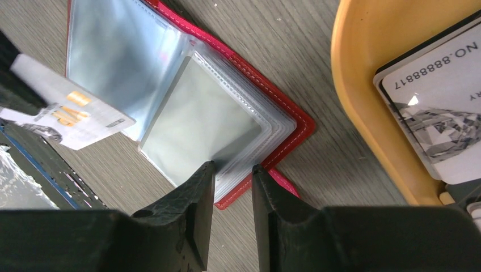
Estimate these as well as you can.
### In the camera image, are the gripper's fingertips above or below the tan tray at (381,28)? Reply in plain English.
In the camera image, the gripper's fingertips are below the tan tray at (381,28).

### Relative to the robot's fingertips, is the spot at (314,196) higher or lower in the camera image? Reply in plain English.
The spot at (314,196) is lower in the camera image.

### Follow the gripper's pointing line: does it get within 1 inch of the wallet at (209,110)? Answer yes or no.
No.

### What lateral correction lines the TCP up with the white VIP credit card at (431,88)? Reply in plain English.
With respect to the gripper tips, the lateral displacement of the white VIP credit card at (431,88) is 2.9 inches right.

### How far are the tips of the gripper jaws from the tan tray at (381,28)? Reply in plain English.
From the end effector fingertips to the tan tray it is 4.0 inches.

